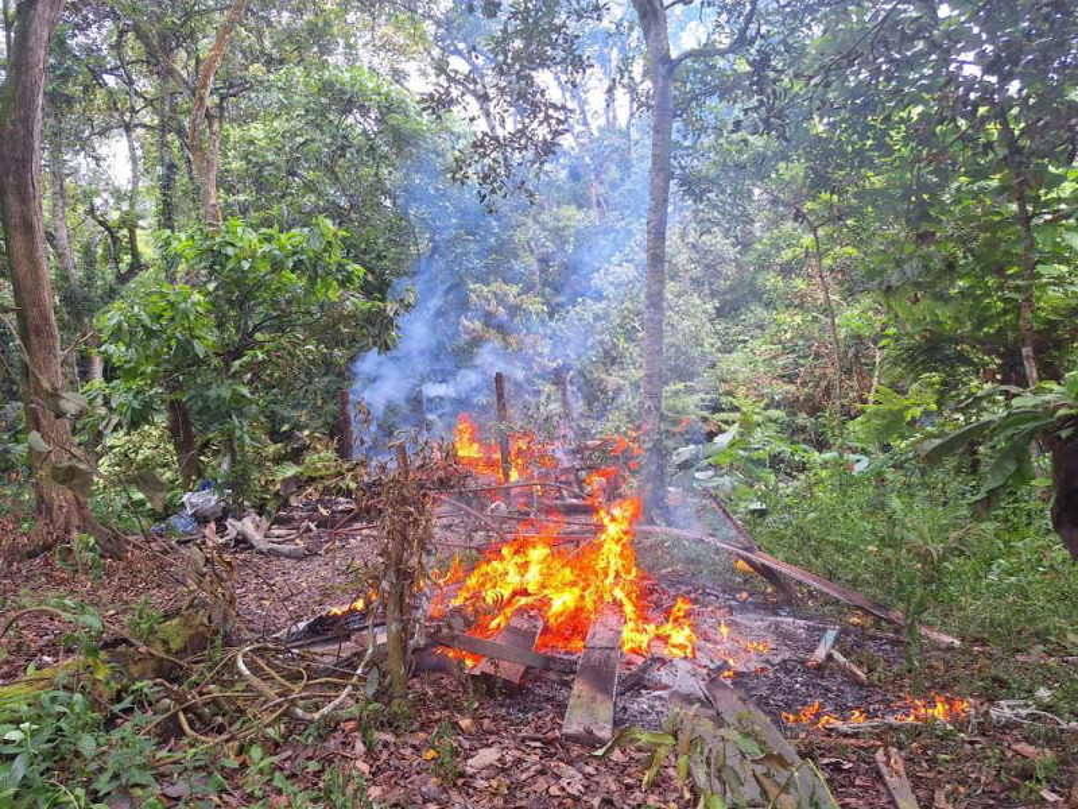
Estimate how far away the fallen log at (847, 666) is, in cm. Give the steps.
Opposite edges: (831, 651), (868, 683)
True size ≈ 33.3 cm
Size in the image = √((868 - 831)² + (683 - 651)²) = 49 px
Focal length ≈ 640 px
Depth = focal length × true size / size in the image = 640 × 33.3 / 49 = 434.9 cm
